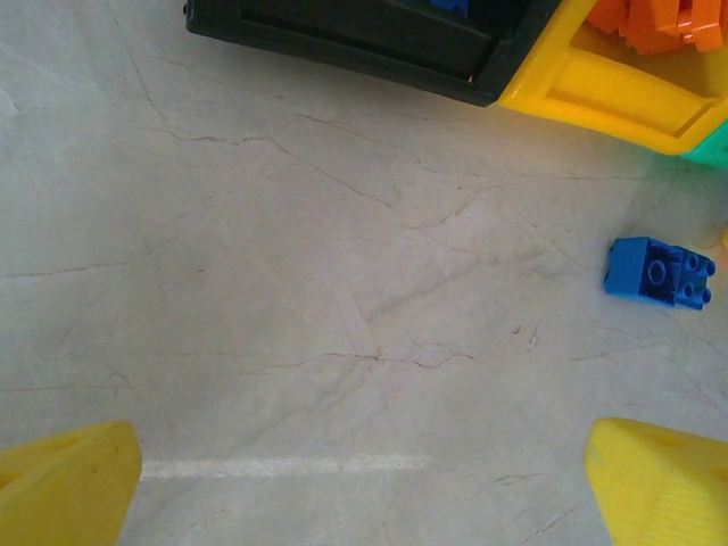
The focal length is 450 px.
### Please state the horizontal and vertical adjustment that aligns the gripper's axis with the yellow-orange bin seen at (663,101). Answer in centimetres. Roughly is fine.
14 cm to the right; 5 cm up.

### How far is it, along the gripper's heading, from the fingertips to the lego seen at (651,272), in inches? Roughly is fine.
Around 6 in.

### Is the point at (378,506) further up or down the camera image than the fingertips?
Down.

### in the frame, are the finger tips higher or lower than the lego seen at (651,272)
Lower.

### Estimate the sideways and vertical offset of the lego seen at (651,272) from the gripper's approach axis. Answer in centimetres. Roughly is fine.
16 cm to the right; 3 cm down.

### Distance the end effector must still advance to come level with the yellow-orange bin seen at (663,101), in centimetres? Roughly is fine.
Around 15 cm.

